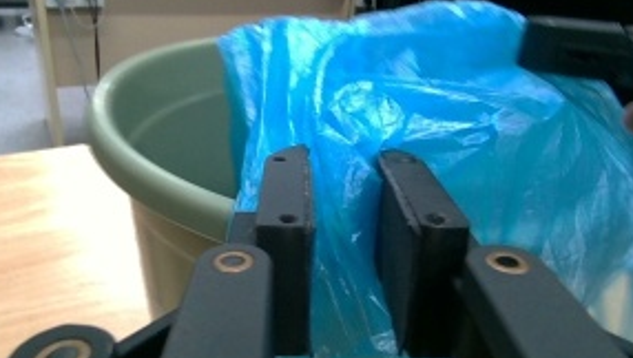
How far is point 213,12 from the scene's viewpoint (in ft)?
5.585

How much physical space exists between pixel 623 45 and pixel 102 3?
1601 millimetres

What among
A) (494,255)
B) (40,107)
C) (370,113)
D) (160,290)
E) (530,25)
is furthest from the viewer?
(40,107)

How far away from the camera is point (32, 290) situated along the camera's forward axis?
0.353m

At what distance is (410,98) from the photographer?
159 millimetres

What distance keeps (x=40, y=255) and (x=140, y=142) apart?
23.4 centimetres

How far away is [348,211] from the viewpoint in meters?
0.112

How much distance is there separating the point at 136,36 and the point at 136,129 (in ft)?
5.086

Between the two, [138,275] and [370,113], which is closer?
[370,113]

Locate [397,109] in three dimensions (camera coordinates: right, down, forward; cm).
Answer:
(2.5, -2.2, 15.3)

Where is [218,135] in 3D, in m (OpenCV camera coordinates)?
(-0.059, -0.026, 0.284)

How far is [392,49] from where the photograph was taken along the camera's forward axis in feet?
0.573

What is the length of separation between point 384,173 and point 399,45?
0.090 meters

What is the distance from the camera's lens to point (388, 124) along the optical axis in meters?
0.144

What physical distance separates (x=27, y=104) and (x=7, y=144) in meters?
0.411

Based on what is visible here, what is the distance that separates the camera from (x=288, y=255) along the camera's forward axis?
7.8 centimetres

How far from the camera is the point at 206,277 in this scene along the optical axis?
0.066 m

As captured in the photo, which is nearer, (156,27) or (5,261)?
(5,261)

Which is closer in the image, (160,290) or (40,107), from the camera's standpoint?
(160,290)

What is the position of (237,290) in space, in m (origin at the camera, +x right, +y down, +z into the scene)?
(-0.010, 0.015, 0.064)

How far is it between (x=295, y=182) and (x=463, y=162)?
78 mm

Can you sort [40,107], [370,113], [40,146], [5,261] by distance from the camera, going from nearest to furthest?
1. [370,113]
2. [5,261]
3. [40,146]
4. [40,107]

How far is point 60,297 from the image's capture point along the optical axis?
0.351m
